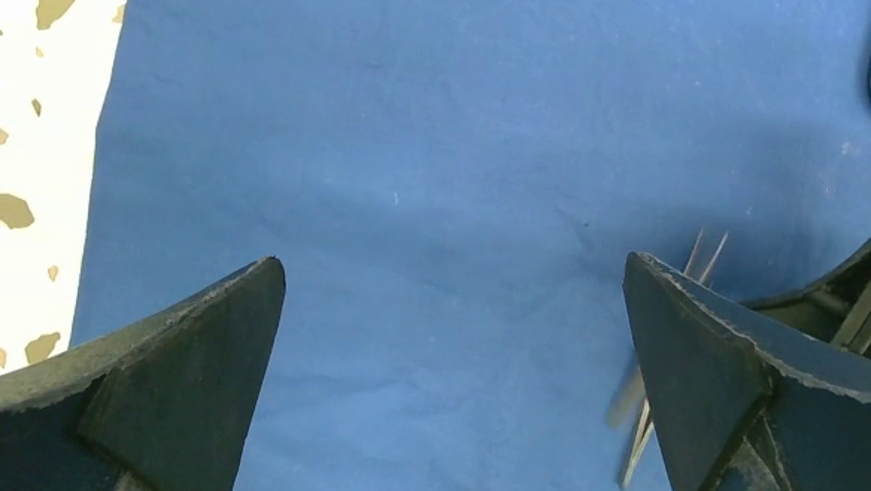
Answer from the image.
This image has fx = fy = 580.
**Question:** How far does the TCP still need to travel forward to reach the level of the blue cloth near (458, 55), in centimetres? Leave out the unit.
**Answer:** 16.2

